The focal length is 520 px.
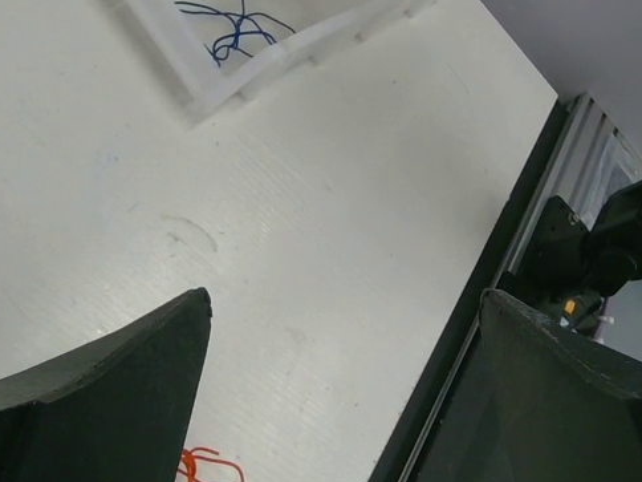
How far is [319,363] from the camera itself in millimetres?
409

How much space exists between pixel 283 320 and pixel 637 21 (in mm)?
575

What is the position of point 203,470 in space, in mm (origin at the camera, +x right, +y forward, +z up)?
(-77, 347, -152)

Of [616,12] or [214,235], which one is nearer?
[214,235]

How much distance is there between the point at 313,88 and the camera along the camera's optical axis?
0.476 metres

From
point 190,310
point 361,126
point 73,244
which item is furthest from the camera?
point 361,126

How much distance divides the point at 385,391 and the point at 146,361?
0.353 metres

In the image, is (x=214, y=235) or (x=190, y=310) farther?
(x=214, y=235)

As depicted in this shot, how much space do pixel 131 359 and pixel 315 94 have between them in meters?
0.409

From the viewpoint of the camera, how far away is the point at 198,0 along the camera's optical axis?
43.7 centimetres

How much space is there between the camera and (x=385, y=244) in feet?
1.548

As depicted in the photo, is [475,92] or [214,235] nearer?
[214,235]

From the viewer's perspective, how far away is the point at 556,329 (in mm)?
106

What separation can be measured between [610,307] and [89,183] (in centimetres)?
57.9

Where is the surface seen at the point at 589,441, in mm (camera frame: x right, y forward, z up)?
(43, 81, -32)

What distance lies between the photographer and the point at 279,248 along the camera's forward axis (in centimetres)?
41.7

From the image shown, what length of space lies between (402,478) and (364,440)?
5.1 cm

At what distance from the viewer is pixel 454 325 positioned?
19.26 inches

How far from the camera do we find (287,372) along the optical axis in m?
0.394

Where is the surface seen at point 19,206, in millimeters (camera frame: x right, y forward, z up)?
(-189, 335, 22)

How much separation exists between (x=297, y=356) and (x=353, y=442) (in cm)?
8.2

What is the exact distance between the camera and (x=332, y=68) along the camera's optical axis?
0.493 meters

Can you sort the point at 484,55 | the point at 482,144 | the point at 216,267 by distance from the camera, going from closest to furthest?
the point at 216,267
the point at 482,144
the point at 484,55
